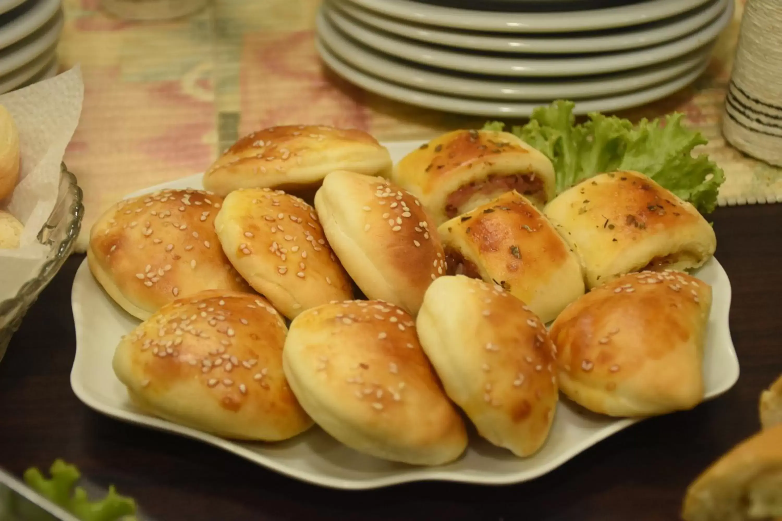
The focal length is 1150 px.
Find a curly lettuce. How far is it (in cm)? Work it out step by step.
Position in the image: (622, 152)
Edges: (488, 123), (722, 175)
Size in the image = √((722 - 488)² + (175 - 123)²) = 240 px
True size ≈ 14.1 cm
Distance = focal length · true size / size in the image = 1150 · 14.1 / 240 = 67.6 cm
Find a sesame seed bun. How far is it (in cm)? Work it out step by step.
Position in the image: (213, 367)
Edges: (127, 336), (311, 422)
Size in the image = √((311 - 127)² + (422 - 336)²) = 203 px
True size ≈ 9.2 cm
Distance = focal length · true size / size in the image = 1150 · 9.2 / 203 = 52.1 cm
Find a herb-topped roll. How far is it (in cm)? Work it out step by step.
Position in the image: (630, 226)
Edges: (544, 210), (715, 243)
Size in the image = √((715 - 544)² + (243 - 210)²) = 174 px
True size ≈ 9.2 cm
Distance = focal length · true size / size in the image = 1150 · 9.2 / 174 = 60.8 cm
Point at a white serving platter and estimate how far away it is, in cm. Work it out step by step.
Position in the image: (347, 460)
Edges: (70, 380), (732, 385)
Size in the image = √((732 - 70)² + (385 - 380)²) = 662 px
True size ≈ 30.2 cm
Distance = focal length · true size / size in the image = 1150 · 30.2 / 662 = 52.5 cm
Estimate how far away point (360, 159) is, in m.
0.627
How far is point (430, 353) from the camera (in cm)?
51.7
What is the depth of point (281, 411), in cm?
51.7
